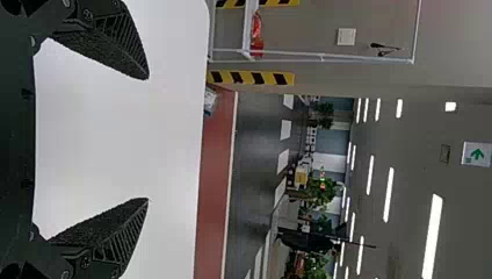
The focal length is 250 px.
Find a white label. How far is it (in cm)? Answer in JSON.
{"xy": [477, 150], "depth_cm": 242.3}
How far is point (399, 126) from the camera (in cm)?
566.1
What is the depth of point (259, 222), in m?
5.012
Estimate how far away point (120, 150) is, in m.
0.341
